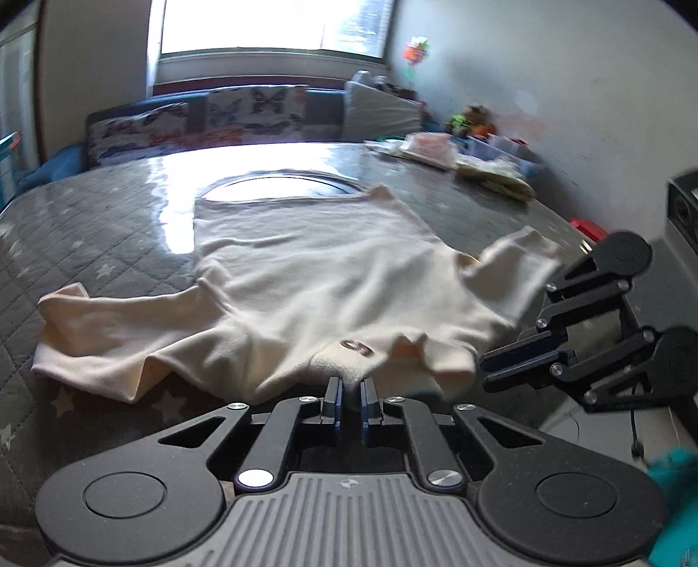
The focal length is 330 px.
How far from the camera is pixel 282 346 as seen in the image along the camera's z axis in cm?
20.9

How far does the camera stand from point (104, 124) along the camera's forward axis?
47.46 inches

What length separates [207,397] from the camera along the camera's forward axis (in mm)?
193

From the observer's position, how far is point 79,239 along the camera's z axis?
30.5 cm

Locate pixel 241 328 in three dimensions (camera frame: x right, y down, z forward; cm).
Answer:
(-7.4, 1.5, 21.1)

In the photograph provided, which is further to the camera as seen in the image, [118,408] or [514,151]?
[514,151]

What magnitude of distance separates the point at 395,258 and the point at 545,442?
0.936 feet

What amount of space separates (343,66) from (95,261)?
2897mm

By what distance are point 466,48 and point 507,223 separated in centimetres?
219.5

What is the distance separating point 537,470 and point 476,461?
18 millimetres

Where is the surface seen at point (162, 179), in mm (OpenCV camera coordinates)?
(-326, -219, 461)

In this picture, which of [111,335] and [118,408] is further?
[111,335]

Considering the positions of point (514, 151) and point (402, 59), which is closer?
point (514, 151)

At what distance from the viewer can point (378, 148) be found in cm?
71.0

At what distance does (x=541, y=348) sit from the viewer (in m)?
0.17

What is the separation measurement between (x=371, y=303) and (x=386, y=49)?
3.29m

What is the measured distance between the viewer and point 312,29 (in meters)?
2.08

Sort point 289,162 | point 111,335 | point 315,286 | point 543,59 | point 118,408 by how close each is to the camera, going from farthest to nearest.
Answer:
point 543,59
point 289,162
point 315,286
point 111,335
point 118,408

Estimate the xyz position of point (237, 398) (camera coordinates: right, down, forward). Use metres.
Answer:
(-0.071, 0.058, 0.189)

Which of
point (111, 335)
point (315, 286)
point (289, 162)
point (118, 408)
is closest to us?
point (118, 408)

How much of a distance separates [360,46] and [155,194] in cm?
302.3

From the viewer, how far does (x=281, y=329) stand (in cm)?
22.7

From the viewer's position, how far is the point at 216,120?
60.73 inches
